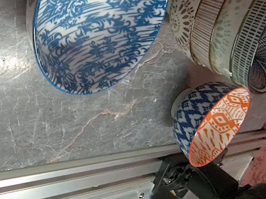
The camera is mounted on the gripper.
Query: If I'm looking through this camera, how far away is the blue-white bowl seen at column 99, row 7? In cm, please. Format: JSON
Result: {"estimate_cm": 23.6}
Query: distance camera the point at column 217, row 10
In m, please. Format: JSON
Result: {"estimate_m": 0.249}
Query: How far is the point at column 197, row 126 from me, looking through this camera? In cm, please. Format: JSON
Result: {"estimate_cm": 38.8}
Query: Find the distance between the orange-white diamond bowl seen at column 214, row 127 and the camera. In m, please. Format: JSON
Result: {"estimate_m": 0.489}
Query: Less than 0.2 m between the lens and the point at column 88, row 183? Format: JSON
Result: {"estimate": false}
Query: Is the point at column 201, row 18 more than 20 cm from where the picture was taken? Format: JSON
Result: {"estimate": true}
